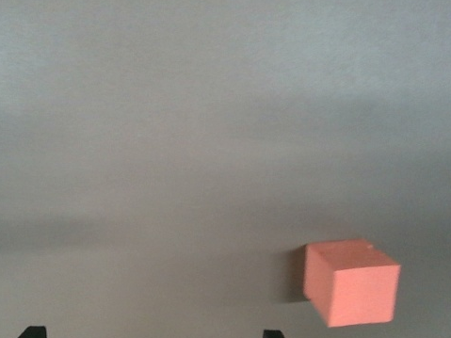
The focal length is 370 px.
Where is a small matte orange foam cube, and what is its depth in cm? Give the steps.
Position in the image: (351, 278)
Edges: (304, 282), (396, 282)
Span in the image = 396 - 304 = 92 px
Actual span ≈ 8.5 cm
Distance = focal length · actual span / span in the image = 370 · 8.5 / 92 = 34.2 cm
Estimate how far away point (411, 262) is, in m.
0.39
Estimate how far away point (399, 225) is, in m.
0.37
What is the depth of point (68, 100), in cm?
32.0
